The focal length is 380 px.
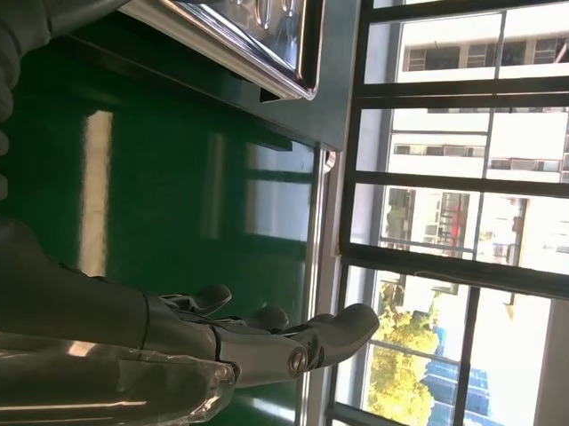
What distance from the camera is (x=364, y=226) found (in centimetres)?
238.5

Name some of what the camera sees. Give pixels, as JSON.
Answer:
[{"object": "bare belt", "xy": [162, 196]}]

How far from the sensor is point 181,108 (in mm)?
354

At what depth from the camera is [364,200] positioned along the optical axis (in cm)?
238.3

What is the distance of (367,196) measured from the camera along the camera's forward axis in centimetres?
238.1
